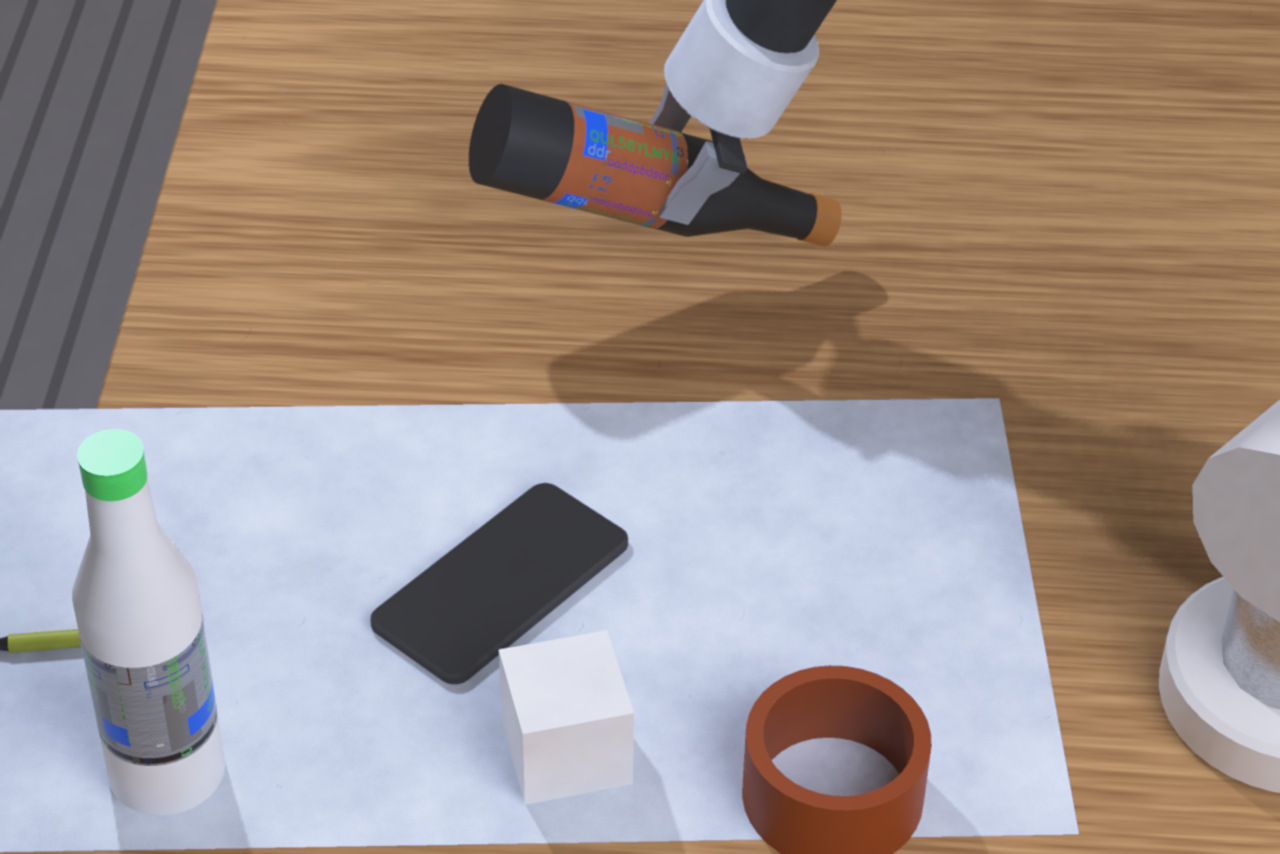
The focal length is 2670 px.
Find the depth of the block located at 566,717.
Close to 134 cm.
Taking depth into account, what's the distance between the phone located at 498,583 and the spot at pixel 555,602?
About 3 cm.
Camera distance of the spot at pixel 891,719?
The depth is 137 cm.
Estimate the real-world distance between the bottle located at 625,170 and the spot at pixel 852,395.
Somewhere around 19 cm.
